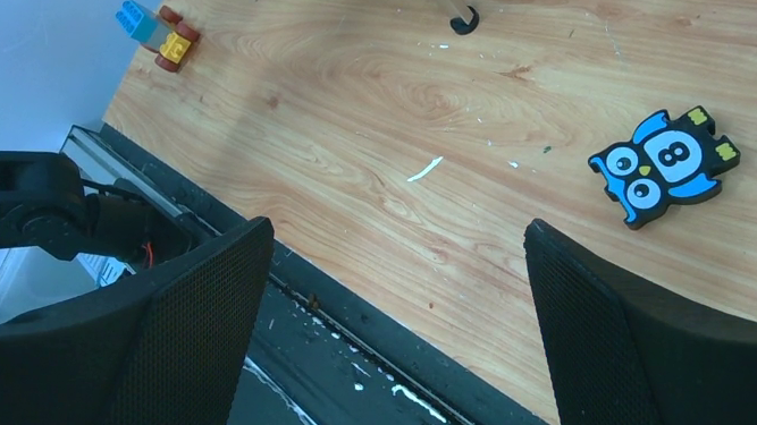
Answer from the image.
To center the gripper on the black strip at (462, 396), go left or right? Right.
Is the target, the blue owl block at (659, 169), left or right of where the fingers are? Right.
Determine if the end effector, advanced 20 cm along its pointing direction, would still be short of the blue owl block at (659, 169). No.
